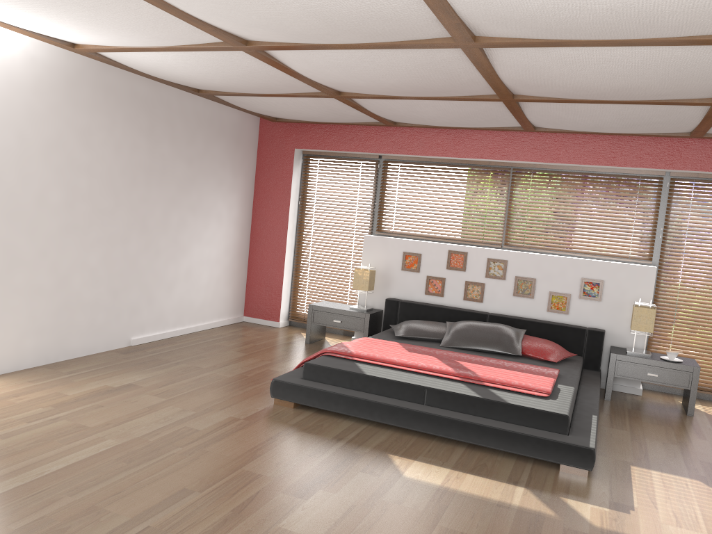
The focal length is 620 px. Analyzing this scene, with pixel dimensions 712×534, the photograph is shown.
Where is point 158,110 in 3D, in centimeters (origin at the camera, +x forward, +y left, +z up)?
(568, 182, 145)

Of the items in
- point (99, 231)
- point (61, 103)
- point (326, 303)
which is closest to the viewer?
point (61, 103)

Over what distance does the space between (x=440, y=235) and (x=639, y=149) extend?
2126mm

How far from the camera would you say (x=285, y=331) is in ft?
23.3

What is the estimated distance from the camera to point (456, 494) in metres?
3.25

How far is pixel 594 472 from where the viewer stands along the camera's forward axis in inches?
147

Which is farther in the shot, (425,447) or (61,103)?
(61,103)

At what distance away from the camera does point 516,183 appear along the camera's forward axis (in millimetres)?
6358

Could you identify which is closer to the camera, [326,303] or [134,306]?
[134,306]

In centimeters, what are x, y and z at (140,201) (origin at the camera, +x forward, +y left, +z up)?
(562, 196, 59)

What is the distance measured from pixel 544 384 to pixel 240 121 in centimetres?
443

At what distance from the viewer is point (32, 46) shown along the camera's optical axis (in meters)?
4.42

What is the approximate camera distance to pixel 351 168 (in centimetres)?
706

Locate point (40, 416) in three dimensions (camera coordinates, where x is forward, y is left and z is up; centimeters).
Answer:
(376, 192, -91)

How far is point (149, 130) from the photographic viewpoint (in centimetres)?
561

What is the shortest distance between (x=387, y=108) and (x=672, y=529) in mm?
3735

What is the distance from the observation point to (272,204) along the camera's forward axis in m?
7.26

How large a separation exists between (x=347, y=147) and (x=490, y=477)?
4.29 metres

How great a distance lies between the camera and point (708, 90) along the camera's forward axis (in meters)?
3.73

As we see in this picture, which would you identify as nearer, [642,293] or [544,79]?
[544,79]

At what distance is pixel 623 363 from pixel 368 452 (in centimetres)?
283

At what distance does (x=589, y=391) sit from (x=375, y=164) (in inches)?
133

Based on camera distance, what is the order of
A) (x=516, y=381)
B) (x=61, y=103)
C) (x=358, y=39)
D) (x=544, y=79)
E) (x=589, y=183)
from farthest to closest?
(x=589, y=183) > (x=61, y=103) > (x=516, y=381) > (x=544, y=79) > (x=358, y=39)
